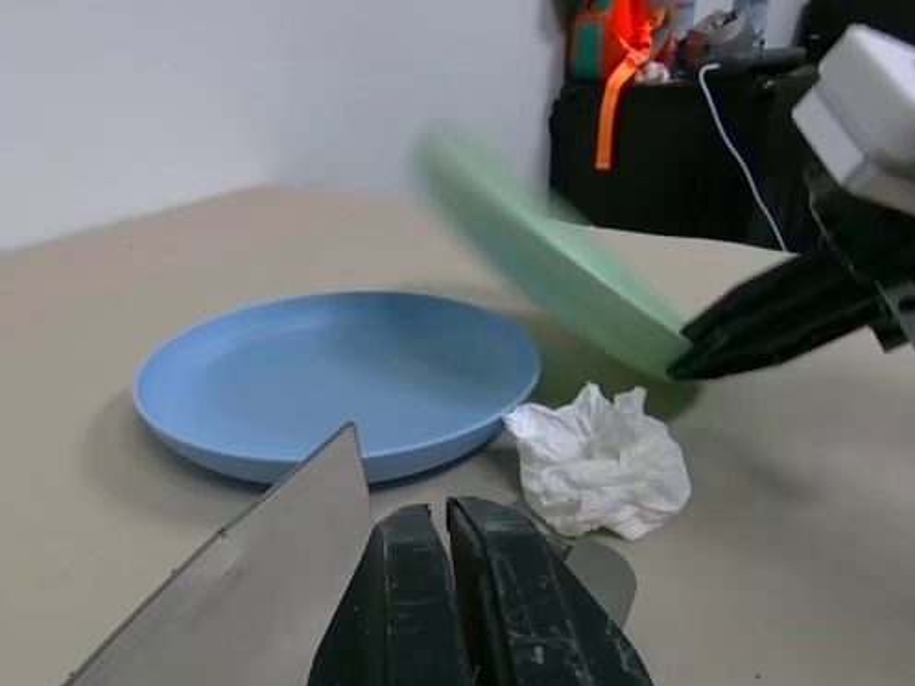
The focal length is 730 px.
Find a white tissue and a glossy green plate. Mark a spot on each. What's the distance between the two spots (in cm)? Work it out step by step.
White tissue: pixel (600, 461), depth: about 24.1 cm
Glossy green plate: pixel (556, 259), depth: about 28.1 cm
Difference in the image plane: about 7.8 cm
Depth difference = 28.1 - 24.1 = 4.0 cm
Straight-line distance = sqrt(difference in the image plane^2 + depth difference^2) = sqrt(7.8^2 + 4.0^2) = 8.8 cm
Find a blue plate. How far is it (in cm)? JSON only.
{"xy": [261, 382], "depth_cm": 35.6}
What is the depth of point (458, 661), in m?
0.066
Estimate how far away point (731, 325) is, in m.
0.269
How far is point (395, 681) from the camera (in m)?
0.063
